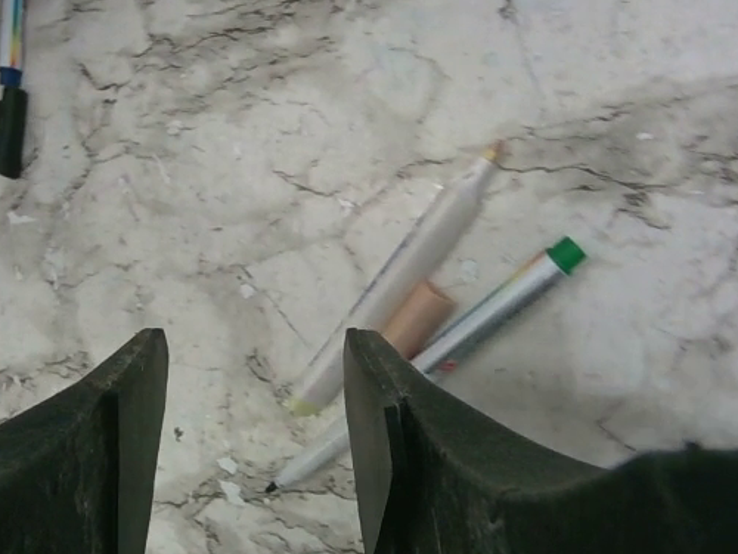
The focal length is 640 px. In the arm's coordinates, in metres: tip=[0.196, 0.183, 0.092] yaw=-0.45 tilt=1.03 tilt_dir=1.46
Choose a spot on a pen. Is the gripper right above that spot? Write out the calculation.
Pen: at (445, 222)
Going straight down, the gripper lands at: (379, 330)
Offset right in the image ≈ 0.024 m
Offset up in the image ≈ 0.035 m
Image right, in the arm's axes = (cos(yaw), sin(yaw)) = (cos(-0.45), sin(-0.45)) = (0.900, -0.435)
Image up, in the arm's axes = (-sin(yaw), cos(yaw)) = (0.435, 0.900)
Move = offset right × image right + offset up × image up = 0.024 × (0.900, -0.435) + 0.035 × (0.435, 0.900) = (0.037, 0.021) m
Target = tip + move = (0.196, 0.183) + (0.037, 0.021) = (0.233, 0.204) m
Length of the move = √(0.037² + 0.021²) = 0.043 m
Lined up (within 0.02 m)? 0.043 ≥ 0.02, so no
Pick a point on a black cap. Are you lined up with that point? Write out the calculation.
Black cap: at (14, 101)
Going straight down, the gripper lands at: (379, 330)
Offset right in the image ≈ -0.172 m
Offset up in the image ≈ 0.105 m
Image right, in the arm's axes = (cos(yaw), sin(yaw)) = (cos(-0.45), sin(-0.45)) = (0.900, -0.435)
Image up, in the arm's axes = (-sin(yaw), cos(yaw)) = (0.435, 0.900)
Move = offset right × image right + offset up × image up = -0.172 × (0.900, -0.435) + 0.105 × (0.435, 0.900) = (-0.109, 0.169) m
Target = tip + move = (0.196, 0.183) + (-0.109, 0.169) = (0.087, 0.352) m
Length of the move = √((-0.109)² + 0.169²) = 0.201 m
Lined up (within 0.02 m)? 0.201 ≥ 0.02, so no
